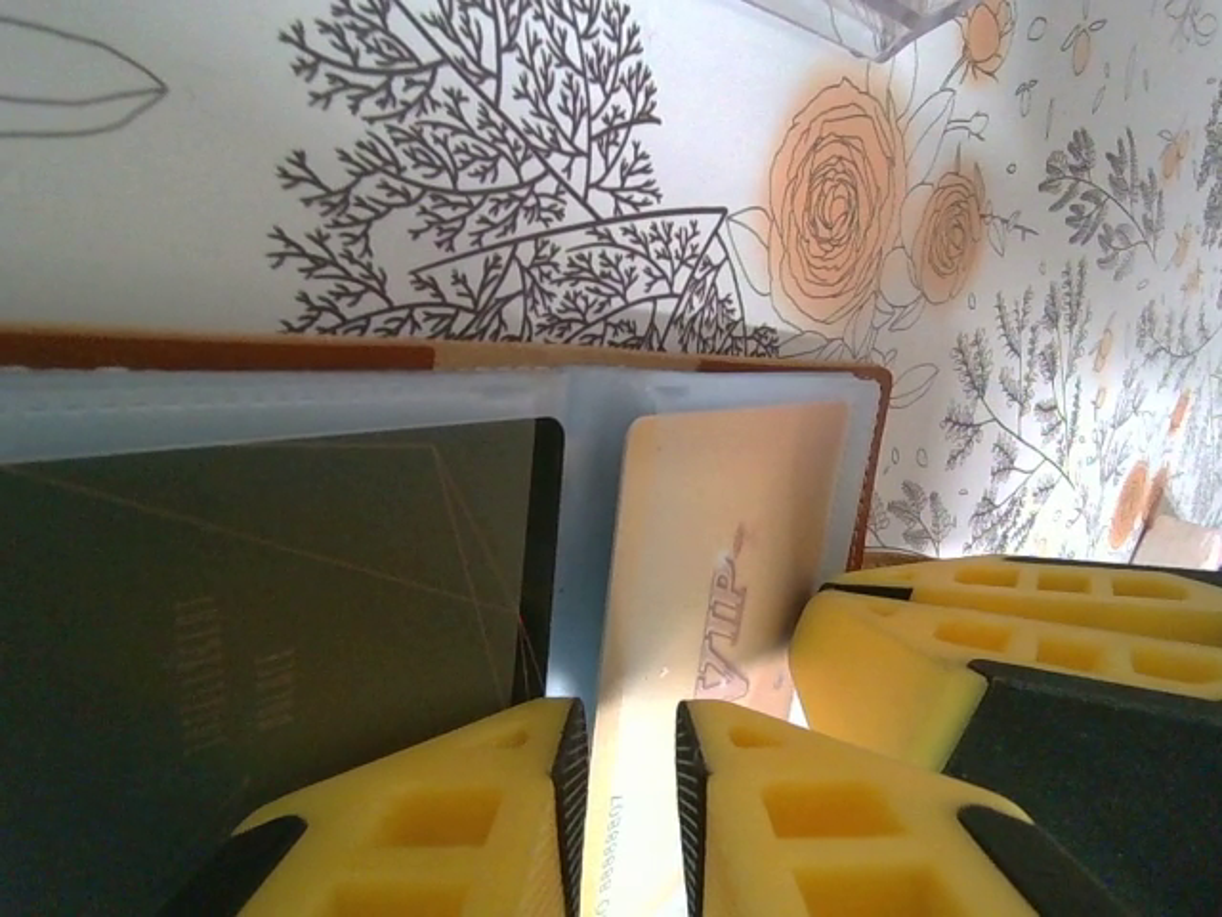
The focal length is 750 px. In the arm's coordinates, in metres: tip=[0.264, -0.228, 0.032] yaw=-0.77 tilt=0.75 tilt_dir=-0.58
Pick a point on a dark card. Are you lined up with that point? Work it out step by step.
Dark card: at (268, 612)
Going straight down, the gripper lands at: (594, 705)
Gap right in the image ~ -0.038 m
Gap up in the image ~ 0.030 m
Image right, in the arm's axes = (cos(yaw), sin(yaw)) = (cos(-0.77), sin(-0.77)) = (0.718, -0.696)
Image up, in the arm's axes = (-sin(yaw), cos(yaw)) = (0.696, 0.718)
Move = gap right * image right + gap up * image up = -0.038 * (0.718, -0.696) + 0.030 * (0.696, 0.718) = (-0.006, 0.048) m
Target = tip + move = (0.264, -0.228) + (-0.006, 0.048) = (0.258, -0.180) m
Distance to move = sqrt((-0.006)**2 + 0.048**2) = 0.048 m
Lined up (within 0.02 m)? 0.048 >= 0.02, so no
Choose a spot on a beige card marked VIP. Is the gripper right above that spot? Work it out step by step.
Beige card marked VIP: at (716, 554)
Going straight down, the gripper lands at: (594, 705)
Gap right in the image ~ 0.024 m
Gap up in the image ~ 0.014 m
Image right, in the arm's axes = (cos(yaw), sin(yaw)) = (cos(-0.77), sin(-0.77)) = (0.718, -0.696)
Image up, in the arm's axes = (-sin(yaw), cos(yaw)) = (0.696, 0.718)
Move = gap right * image right + gap up * image up = 0.024 * (0.718, -0.696) + 0.014 * (0.696, 0.718) = (0.027, -0.007) m
Target = tip + move = (0.264, -0.228) + (0.027, -0.007) = (0.291, -0.235) m
Distance to move = sqrt(0.027**2 + (-0.007)**2) = 0.028 m
Lined up (within 0.02 m)? 0.028 >= 0.02, so no
